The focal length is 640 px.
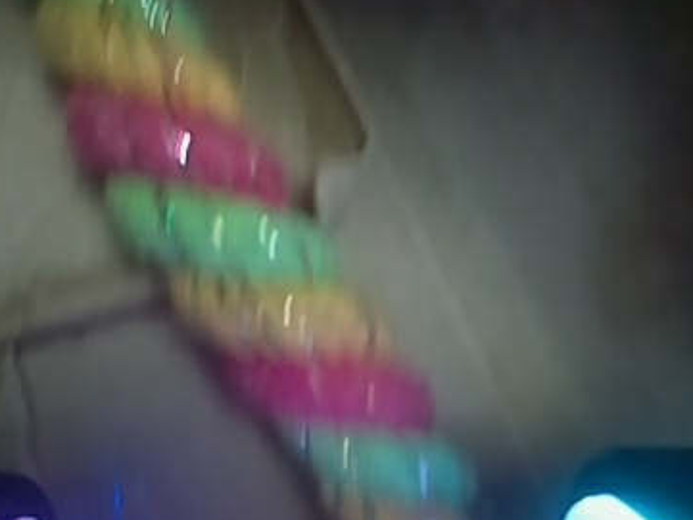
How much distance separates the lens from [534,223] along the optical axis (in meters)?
0.092

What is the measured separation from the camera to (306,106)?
84 mm

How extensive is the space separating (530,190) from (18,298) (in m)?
0.070

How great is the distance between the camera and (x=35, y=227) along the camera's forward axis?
75 mm

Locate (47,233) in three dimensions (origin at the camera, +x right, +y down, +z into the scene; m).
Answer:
(-0.037, -0.004, 0.076)

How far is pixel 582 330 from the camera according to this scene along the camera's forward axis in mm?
93

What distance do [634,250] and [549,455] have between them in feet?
0.105

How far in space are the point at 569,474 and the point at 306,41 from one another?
0.071 metres

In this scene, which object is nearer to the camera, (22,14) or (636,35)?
(22,14)

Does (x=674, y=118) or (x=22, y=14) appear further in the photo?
(x=674, y=118)

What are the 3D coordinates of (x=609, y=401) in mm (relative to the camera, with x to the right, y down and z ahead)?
(38, 21, 94)

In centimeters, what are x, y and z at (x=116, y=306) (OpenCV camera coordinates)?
(-2.9, 0.6, 7.7)

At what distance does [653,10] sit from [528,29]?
22 mm

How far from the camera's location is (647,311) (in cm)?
9.5

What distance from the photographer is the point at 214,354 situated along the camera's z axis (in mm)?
79

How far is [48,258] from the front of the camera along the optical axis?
0.075 metres

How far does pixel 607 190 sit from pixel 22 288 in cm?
8.1

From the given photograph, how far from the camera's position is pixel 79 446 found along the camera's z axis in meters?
0.075

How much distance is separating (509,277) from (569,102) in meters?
0.026

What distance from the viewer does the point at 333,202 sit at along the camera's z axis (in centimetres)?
8.5
